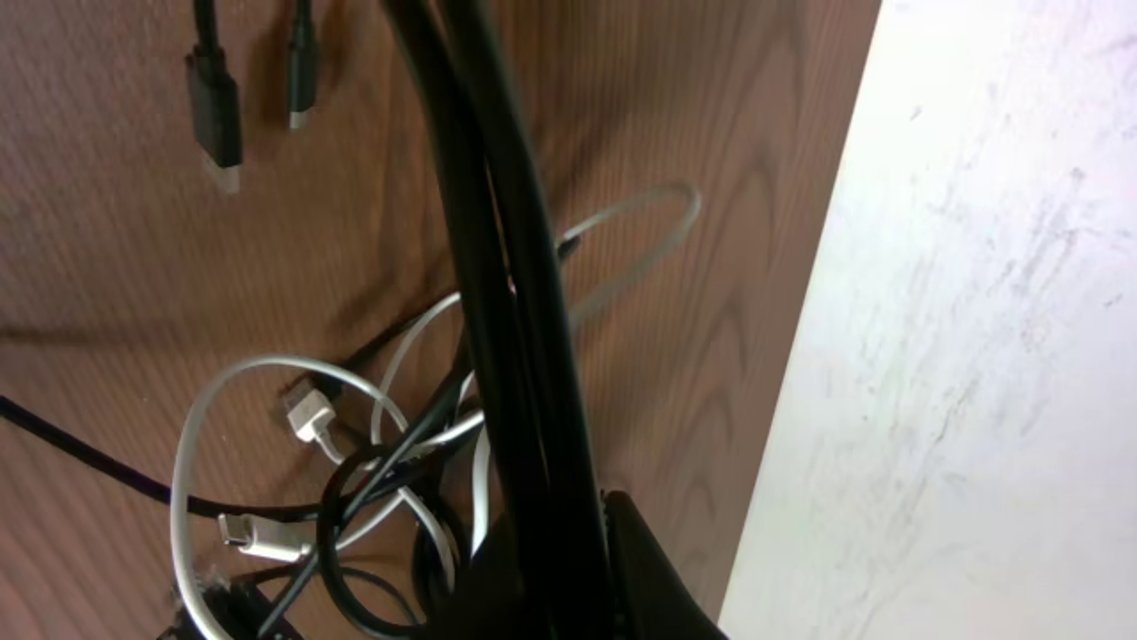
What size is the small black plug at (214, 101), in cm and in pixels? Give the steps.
Real size ≈ 4.7 cm
Edge pixels: (208, 49), (226, 192)
Apparent size = √((226 - 208)² + (192 - 49)²) = 144 px
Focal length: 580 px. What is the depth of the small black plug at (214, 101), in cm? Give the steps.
Depth = focal length × real size / apparent size = 580 × 4.7 / 144 = 18.9 cm
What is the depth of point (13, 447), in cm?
20.4
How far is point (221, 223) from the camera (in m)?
0.210
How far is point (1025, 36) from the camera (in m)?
0.321
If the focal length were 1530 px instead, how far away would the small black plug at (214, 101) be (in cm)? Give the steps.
Depth = focal length × real size / apparent size = 1530 × 4.7 / 144 = 49.9 cm
